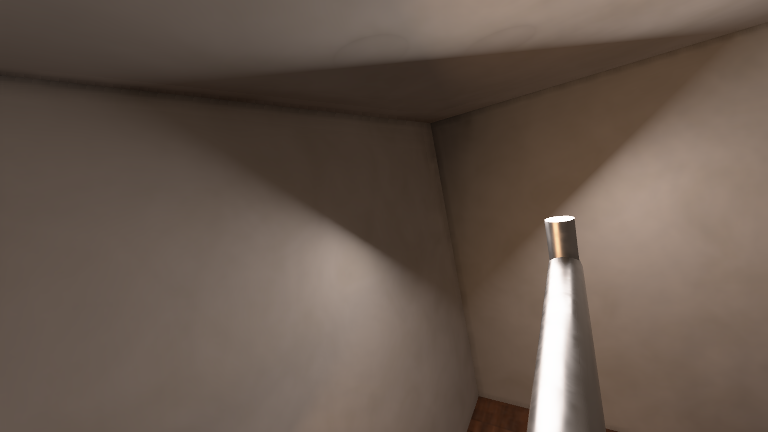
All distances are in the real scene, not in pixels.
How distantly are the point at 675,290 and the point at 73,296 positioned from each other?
278.3 cm

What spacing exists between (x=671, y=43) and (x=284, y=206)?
2.011m

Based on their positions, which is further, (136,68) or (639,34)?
(639,34)

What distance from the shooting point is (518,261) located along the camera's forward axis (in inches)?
88.34

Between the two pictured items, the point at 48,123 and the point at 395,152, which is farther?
the point at 395,152

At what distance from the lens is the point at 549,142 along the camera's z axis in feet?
6.419

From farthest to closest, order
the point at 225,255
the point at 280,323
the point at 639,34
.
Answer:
the point at 639,34 → the point at 280,323 → the point at 225,255

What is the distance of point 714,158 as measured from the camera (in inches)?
61.79

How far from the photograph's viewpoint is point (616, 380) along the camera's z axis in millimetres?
2070

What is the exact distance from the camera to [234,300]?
2.952ft

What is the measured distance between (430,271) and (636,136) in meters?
1.533

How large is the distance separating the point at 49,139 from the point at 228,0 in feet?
1.672

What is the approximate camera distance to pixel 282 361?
1020 mm

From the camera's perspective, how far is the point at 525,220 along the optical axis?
214.9 cm

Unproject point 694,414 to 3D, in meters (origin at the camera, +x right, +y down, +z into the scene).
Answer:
(2.054, 1.313, 1.874)

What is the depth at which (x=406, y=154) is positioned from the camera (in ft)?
6.432

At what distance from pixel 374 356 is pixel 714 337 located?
2.093 m

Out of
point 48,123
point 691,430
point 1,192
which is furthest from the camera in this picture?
point 691,430

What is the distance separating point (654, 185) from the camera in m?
1.724

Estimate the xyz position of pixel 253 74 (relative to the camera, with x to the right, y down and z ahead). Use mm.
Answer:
(-365, -396, 792)

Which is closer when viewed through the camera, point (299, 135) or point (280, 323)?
point (280, 323)

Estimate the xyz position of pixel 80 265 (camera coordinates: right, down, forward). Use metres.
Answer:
(-0.674, 0.110, 0.629)

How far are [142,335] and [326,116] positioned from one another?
41.04 inches
